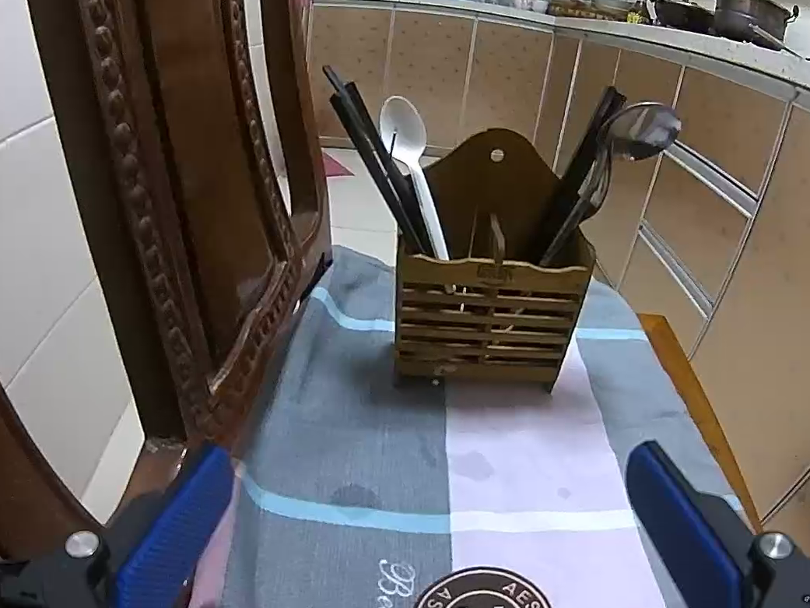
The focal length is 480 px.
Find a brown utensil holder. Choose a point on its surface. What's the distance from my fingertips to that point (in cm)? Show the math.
Where the fingertips would meet: pixel (427, 431), depth ~ 13.1 cm
Brown utensil holder: pixel (486, 316), depth ~ 35.5 cm
Ahead = object depth - fingertip depth = 35.5 - 13.1 = 22.4 cm
Right of the fingertips ~ 4.3 cm
Down from the fingertips ~ -2.7 cm
Total distance = sqrt(ahead**2 + right**2 + down**2) = sqrt(22.4**2 + 4.3**2 + (-2.7)**2) = 23.0 cm
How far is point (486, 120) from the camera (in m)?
2.201
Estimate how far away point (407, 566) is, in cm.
26.5
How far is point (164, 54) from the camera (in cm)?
18.1
